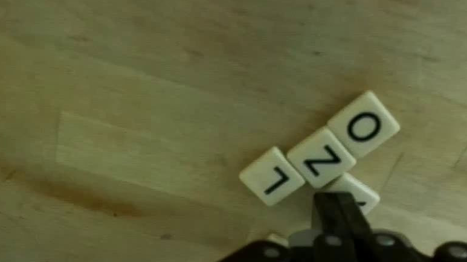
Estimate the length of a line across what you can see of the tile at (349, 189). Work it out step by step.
Actual size ≈ 1.9 cm
Endpoints: (334, 180), (375, 206)
Size in pixels = √((375 - 334)² + (206 - 180)²) = 49 px
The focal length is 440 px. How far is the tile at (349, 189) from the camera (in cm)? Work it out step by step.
Distance = focal length · actual size / size in pixels = 440 · 1.9 / 49 = 17.1 cm
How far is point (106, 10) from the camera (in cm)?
14.2
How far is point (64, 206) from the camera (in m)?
0.183
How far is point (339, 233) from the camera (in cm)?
13.5
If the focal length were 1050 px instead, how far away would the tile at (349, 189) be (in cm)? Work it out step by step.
Distance = focal length · actual size / size in pixels = 1050 · 1.9 / 49 = 40.7 cm
